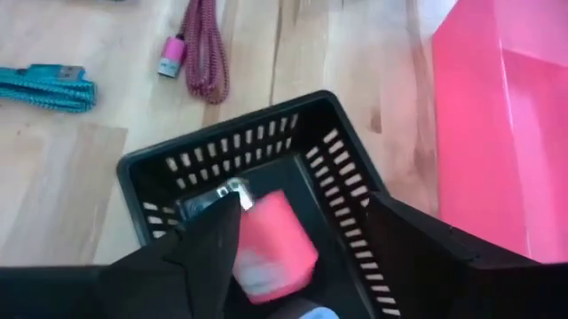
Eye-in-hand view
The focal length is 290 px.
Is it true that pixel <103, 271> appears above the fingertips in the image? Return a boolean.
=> False.
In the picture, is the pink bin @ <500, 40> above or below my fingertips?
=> Above.
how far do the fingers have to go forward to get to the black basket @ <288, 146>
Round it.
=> Approx. 8 centimetres.
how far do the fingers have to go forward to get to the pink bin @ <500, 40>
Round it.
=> Approx. 10 centimetres.
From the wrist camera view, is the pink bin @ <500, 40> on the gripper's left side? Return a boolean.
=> False
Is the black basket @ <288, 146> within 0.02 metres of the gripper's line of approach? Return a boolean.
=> True
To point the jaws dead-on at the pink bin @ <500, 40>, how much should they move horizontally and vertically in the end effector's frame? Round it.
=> 13 centimetres to the right, 6 centimetres up.
